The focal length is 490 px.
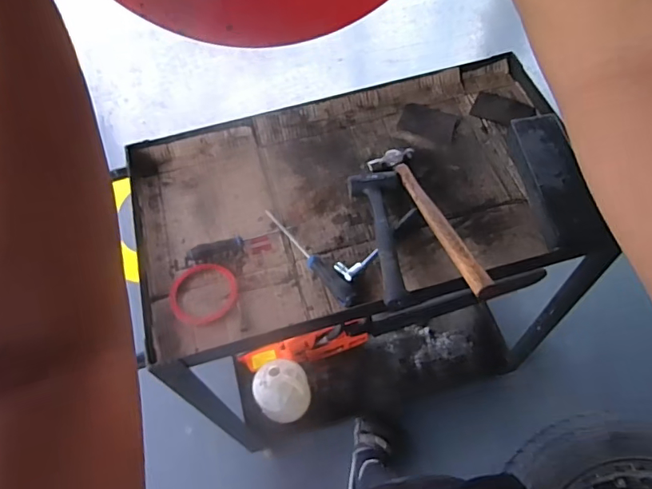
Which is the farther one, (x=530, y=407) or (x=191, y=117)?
(x=191, y=117)

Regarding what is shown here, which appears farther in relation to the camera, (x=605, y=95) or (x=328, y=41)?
(x=328, y=41)

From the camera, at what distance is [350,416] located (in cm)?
147.1

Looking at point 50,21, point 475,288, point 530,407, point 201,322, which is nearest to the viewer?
point 50,21

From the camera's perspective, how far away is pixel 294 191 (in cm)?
91.8

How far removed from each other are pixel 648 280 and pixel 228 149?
2.986 feet

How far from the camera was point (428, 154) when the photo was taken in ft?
3.115

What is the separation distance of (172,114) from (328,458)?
63.18 inches

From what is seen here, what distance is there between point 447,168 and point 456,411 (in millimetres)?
845

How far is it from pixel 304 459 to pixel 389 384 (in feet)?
1.101

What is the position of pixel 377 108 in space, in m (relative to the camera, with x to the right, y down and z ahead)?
(0.105, -0.278, 1.005)

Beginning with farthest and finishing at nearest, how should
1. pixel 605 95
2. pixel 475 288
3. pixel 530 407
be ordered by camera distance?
pixel 530 407 > pixel 475 288 > pixel 605 95

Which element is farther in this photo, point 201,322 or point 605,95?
point 201,322

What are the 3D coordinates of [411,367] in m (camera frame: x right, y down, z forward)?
(0.261, 0.376, 1.509)

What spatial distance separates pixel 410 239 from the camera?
0.851 meters

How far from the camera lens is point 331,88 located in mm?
2315

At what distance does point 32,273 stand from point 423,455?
1.399m

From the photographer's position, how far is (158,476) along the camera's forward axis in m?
1.454

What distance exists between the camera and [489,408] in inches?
56.93

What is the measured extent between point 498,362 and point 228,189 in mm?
988

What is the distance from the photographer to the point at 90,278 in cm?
25.7

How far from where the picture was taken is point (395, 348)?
4.975ft

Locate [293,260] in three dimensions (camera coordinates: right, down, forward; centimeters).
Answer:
(-5.6, 2.7, 85.0)
